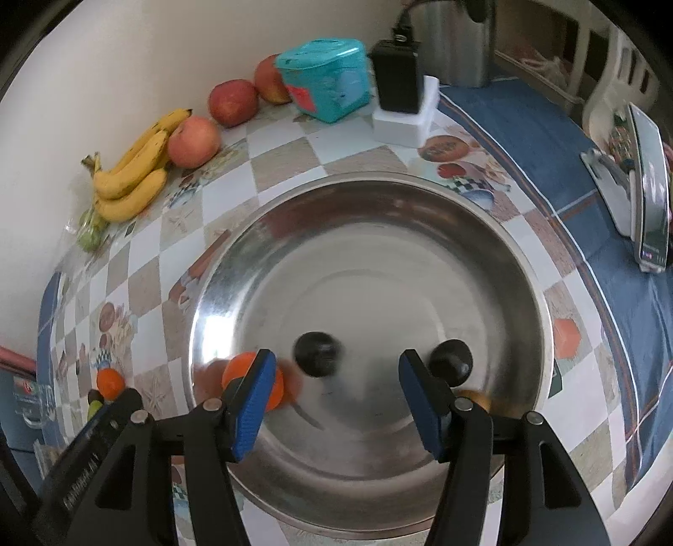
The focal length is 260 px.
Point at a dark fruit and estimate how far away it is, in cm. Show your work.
Position in the image: (318, 352)
Edge pixels: (292, 350), (340, 358)
Size in pixels = √((340 - 292)² + (358 - 350)²) = 49 px
Actual size ≈ 3.0 cm
Distance = focal length · actual size / size in pixels = 260 · 3.0 / 49 = 15.9 cm
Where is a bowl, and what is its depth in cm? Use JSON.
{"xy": [378, 180], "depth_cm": 16.6}
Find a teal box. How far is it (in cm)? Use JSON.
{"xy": [323, 80], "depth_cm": 19.4}
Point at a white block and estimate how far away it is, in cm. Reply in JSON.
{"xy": [401, 129], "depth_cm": 19.8}
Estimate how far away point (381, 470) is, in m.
0.134
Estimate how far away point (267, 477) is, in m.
0.132
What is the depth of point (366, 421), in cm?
14.9
